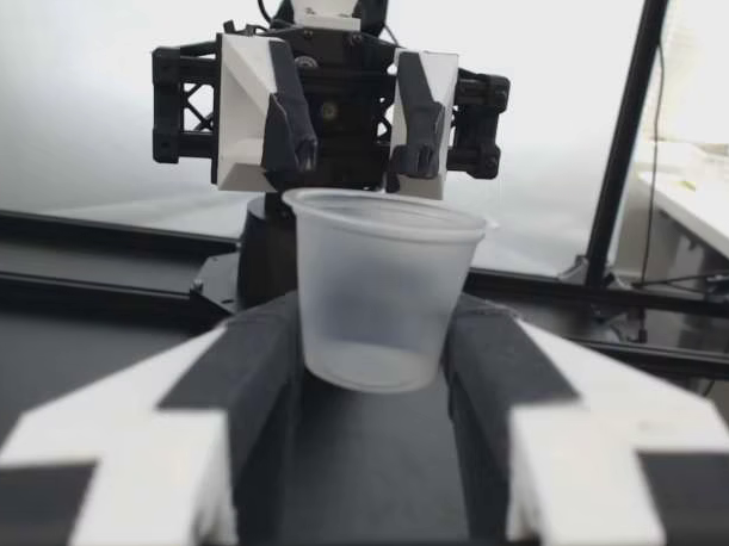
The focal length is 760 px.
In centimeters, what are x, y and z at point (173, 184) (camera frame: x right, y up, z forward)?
(-23.1, 10.8, 93.1)

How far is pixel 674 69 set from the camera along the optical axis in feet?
4.190

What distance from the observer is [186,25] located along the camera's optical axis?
2.798ft

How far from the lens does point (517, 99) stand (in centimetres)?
85.5

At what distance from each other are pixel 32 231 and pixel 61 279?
0.175m

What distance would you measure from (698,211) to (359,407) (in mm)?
925

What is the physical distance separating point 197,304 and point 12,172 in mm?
384

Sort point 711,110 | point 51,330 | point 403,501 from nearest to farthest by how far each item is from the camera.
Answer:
point 403,501 < point 51,330 < point 711,110

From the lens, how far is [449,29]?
2.696ft

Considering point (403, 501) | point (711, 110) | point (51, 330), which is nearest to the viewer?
point (403, 501)

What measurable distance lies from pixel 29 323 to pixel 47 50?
1.228 ft

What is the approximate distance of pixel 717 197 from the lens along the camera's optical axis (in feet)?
4.552

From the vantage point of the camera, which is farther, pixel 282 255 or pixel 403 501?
pixel 282 255

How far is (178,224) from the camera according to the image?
95.1cm

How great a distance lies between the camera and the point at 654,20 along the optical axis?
2.379ft

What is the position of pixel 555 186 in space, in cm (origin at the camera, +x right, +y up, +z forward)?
(22.5, 10.2, 89.3)

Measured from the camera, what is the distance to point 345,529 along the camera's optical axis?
433 mm

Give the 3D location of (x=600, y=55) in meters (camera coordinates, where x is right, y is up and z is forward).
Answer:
(0.260, 0.241, 0.832)

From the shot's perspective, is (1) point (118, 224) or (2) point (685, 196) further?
(2) point (685, 196)

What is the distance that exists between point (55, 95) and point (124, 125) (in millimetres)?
80

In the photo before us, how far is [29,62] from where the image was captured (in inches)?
33.76

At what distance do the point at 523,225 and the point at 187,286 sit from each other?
40.7 cm

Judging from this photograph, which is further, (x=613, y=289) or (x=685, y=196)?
(x=685, y=196)
